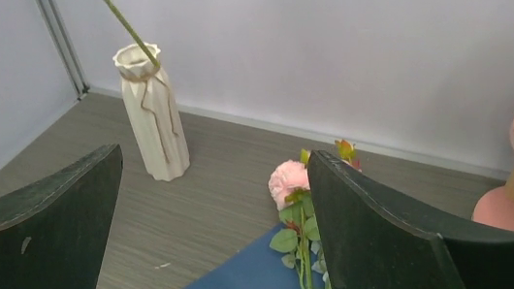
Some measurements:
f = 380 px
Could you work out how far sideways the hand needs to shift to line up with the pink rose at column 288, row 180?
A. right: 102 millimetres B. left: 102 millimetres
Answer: A. right: 102 millimetres
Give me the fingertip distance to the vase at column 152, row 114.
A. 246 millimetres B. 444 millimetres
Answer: B. 444 millimetres
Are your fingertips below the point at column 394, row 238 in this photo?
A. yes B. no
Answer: B. no
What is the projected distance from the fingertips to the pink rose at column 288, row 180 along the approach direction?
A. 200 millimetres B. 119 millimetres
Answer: A. 200 millimetres
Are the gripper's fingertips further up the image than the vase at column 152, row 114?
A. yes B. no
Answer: B. no
